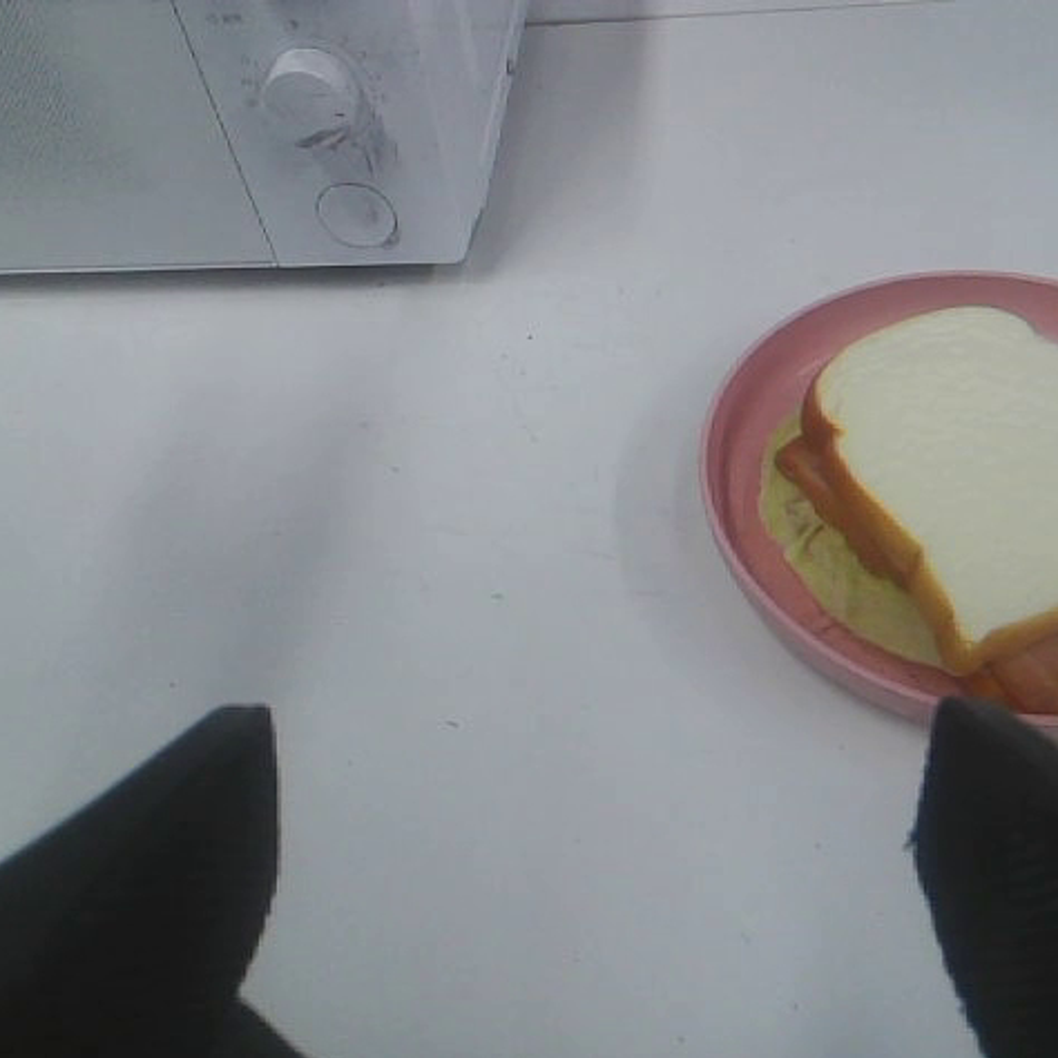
Question: width of the round button at (356, 215)? Answer in a sentence.
Answer: The width of the round button at (356, 215) is 0.036 m.

Question: Along the viewing direction, how far away is the white microwave at (85, 135)? Answer in a sentence.
Answer: The white microwave at (85, 135) is at a depth of 0.486 m.

Question: Please work out how wide the dial at (309, 92) is. Answer in a sentence.
Answer: The dial at (309, 92) has a width of 0.039 m.

Question: Seen from the camera, which is farther off, the sandwich at (1010, 481) or the dial at (309, 92)? Answer in a sentence.
Answer: For the sandwich at (1010, 481) versus the dial at (309, 92), the deeper object is the dial.

